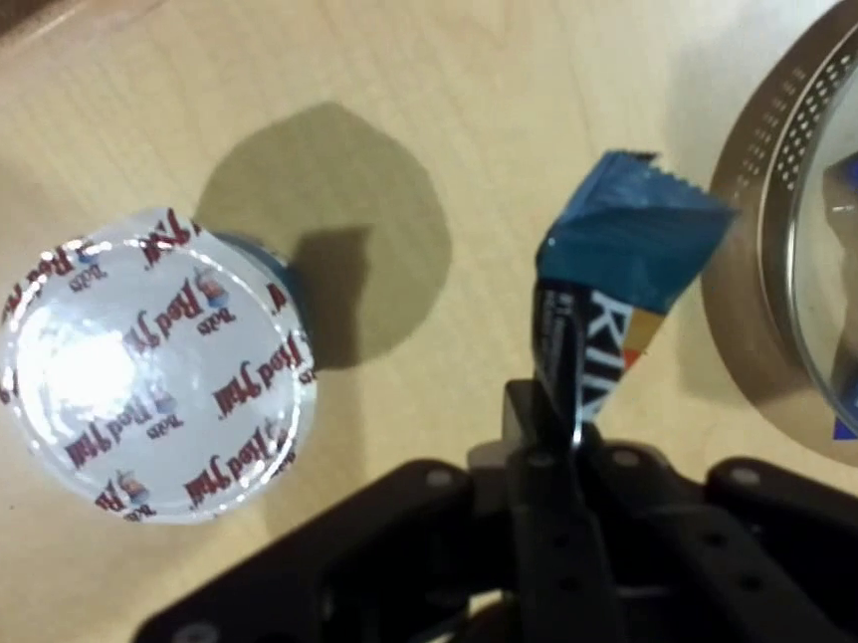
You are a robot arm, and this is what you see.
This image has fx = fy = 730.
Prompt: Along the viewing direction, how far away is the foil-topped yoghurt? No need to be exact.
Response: 22 centimetres.

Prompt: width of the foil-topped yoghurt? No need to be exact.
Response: 10 centimetres.

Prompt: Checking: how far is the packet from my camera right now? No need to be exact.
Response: 14 centimetres.

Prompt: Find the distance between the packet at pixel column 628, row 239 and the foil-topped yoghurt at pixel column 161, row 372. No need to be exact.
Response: 15 centimetres.

